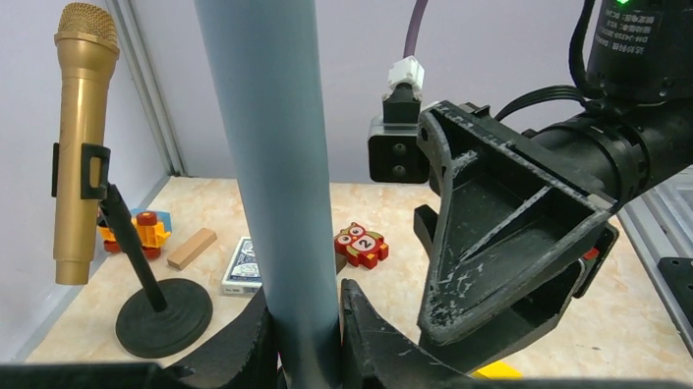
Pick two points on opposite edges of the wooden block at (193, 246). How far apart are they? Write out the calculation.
Real size ≈ 7.9 cm
Endpoints: (171, 266), (212, 230)
Size in pixels = √((212 - 171)² + (266 - 230)²) = 55 px
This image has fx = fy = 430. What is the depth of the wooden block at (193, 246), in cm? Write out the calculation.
Depth = focal length · real size / size in pixels = 430 · 7.9 / 55 = 61.8 cm
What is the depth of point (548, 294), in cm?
20.3
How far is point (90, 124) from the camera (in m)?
0.347
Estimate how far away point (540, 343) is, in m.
0.443
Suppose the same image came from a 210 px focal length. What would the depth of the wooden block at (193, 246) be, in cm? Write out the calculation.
Depth = focal length · real size / size in pixels = 210 · 7.9 / 55 = 30.2 cm
